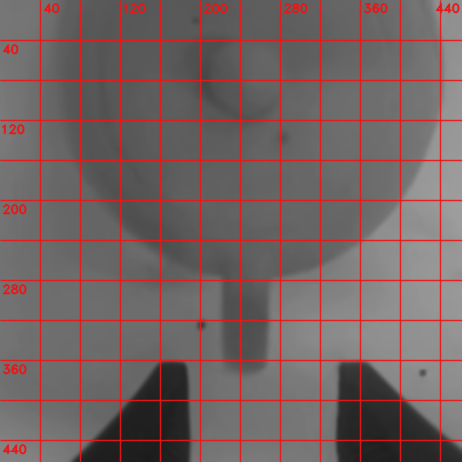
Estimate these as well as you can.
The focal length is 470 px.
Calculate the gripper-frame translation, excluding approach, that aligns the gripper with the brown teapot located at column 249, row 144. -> 0.2 cm to the left, 4.0 cm up
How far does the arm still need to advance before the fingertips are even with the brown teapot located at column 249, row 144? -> 7.0 cm
